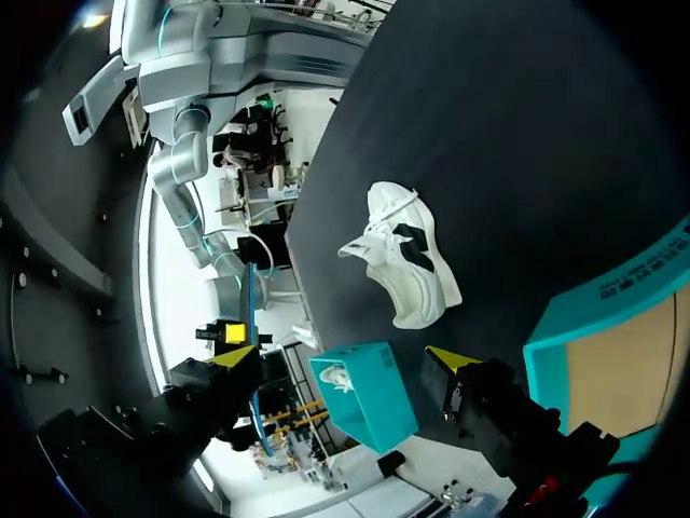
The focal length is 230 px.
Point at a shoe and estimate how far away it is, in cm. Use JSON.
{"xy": [396, 245], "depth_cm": 36.1}
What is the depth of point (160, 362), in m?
2.246
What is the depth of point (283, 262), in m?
2.381
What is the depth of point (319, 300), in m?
0.966
